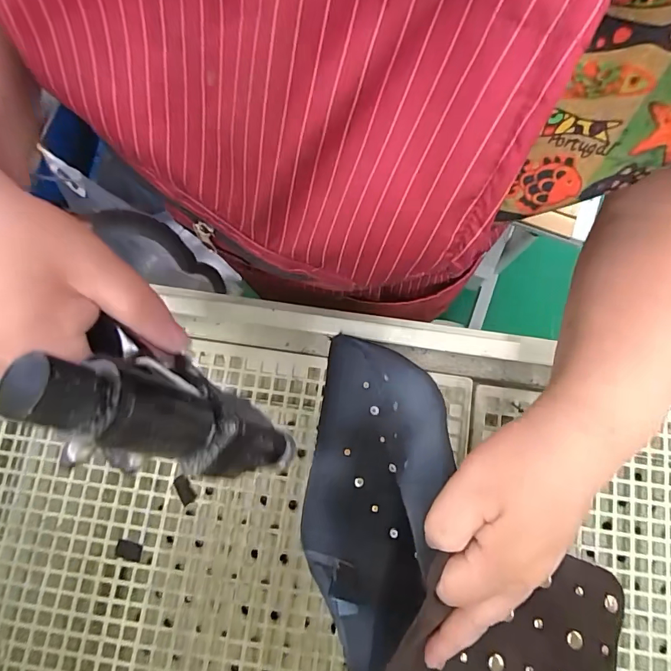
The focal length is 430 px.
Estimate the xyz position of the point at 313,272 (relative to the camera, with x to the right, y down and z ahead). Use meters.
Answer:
(-0.011, -0.032, 0.219)

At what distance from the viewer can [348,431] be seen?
0.35 metres

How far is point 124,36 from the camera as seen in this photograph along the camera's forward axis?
0.538 ft

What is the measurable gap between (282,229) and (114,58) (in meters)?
0.09

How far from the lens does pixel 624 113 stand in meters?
0.14

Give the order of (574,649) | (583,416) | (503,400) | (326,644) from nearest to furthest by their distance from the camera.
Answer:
(583,416) → (574,649) → (503,400) → (326,644)

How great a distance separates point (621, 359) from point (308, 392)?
230mm

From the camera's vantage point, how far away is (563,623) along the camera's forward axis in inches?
11.26

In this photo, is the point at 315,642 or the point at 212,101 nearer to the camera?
the point at 212,101

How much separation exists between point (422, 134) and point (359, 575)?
12.47 inches

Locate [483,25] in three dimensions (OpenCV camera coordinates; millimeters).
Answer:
(41, -87, 120)

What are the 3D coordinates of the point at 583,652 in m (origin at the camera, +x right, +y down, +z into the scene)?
(0.161, 0.205, 0.280)

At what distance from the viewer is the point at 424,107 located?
0.14m

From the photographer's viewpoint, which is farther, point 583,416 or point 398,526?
point 398,526

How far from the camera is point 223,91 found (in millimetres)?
166

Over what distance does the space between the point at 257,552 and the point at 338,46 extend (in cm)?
44.0

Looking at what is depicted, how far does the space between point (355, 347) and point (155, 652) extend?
0.36 metres

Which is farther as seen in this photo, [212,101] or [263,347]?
[263,347]

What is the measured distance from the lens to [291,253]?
0.21 m

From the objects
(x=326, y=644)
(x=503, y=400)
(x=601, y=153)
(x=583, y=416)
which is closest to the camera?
(x=601, y=153)

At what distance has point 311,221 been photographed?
19.2 cm

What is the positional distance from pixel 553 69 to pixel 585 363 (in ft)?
0.49

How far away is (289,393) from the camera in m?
0.36
